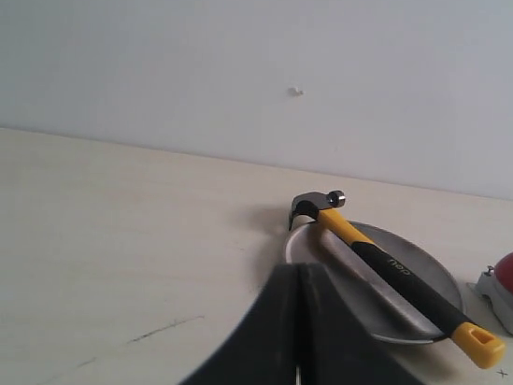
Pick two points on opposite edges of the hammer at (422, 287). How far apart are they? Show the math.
Real span ≈ 28.0 cm
Edges: (296, 196), (504, 347)
Span in pixels = √((504 - 296)² + (347 - 196)²) = 257 px
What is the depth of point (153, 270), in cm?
43.9
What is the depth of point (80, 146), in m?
0.625
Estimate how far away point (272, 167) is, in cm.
71.0
